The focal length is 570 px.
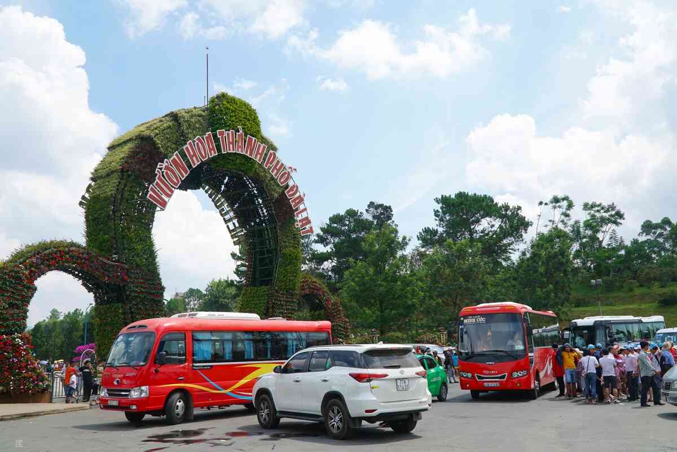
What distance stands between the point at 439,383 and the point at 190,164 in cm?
1543

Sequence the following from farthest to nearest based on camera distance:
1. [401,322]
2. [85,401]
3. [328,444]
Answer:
[401,322]
[85,401]
[328,444]

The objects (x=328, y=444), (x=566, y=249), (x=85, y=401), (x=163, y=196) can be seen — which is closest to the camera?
(x=328, y=444)

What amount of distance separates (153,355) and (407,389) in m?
6.74

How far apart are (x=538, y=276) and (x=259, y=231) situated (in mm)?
29074

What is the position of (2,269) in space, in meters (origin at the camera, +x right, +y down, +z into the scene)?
(-11.51, 1.50, 19.67)

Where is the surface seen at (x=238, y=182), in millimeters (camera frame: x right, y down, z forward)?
(-5461, -2367, 31484)

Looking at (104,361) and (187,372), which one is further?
(104,361)

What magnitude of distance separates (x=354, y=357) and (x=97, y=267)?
604 inches

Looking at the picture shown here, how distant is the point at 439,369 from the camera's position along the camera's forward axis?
1919 centimetres

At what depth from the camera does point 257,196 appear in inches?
1262

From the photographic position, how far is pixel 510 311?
18547mm

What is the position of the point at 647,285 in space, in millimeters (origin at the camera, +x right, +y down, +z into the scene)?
(42172, 8126, 78375)

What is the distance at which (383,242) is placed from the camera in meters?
43.7

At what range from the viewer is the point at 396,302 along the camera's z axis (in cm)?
4228

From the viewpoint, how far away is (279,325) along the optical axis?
61.3 ft

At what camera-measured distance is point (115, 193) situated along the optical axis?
24.2m

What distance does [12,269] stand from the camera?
19.8 m

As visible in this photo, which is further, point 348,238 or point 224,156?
point 348,238

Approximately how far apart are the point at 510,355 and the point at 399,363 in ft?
26.3

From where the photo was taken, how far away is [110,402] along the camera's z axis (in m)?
14.1

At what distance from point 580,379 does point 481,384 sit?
313 centimetres

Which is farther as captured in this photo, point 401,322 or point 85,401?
point 401,322
